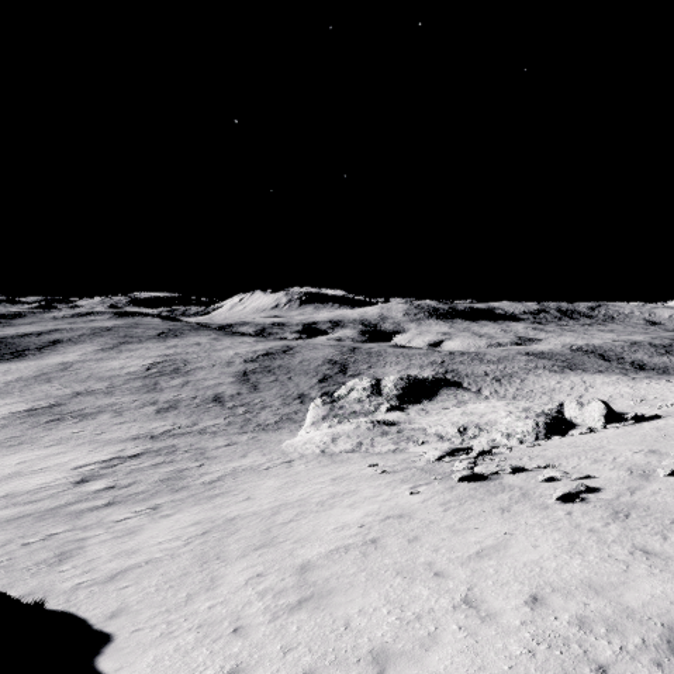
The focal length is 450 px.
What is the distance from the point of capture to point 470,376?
7502 centimetres

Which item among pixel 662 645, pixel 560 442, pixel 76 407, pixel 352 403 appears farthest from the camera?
pixel 76 407

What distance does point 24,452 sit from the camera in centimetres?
3648

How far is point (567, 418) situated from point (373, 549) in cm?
2435

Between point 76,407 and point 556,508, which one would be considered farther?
point 76,407

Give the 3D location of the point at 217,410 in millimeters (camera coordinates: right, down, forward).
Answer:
(-14943, 9467, 55255)

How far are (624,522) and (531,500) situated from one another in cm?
309

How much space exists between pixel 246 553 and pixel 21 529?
11.2 m

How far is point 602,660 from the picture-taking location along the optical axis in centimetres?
562

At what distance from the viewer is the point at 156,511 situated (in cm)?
1766

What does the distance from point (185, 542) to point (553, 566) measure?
1032cm

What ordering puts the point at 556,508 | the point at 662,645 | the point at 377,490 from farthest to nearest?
the point at 377,490
the point at 556,508
the point at 662,645

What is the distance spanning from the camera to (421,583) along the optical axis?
28.4 ft

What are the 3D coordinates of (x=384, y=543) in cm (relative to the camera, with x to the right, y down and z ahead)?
(123, 540, 1122)

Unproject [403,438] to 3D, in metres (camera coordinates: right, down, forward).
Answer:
(4.78, 7.55, 32.22)

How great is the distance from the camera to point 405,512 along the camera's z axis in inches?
544

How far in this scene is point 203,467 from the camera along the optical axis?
2738 centimetres

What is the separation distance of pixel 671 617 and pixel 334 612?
17.4 feet

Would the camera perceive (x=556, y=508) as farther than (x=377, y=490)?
No

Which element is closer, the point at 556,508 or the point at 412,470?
the point at 556,508

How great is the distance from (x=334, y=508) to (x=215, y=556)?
16.1 feet

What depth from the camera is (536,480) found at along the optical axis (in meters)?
15.9

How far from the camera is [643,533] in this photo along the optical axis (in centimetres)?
975
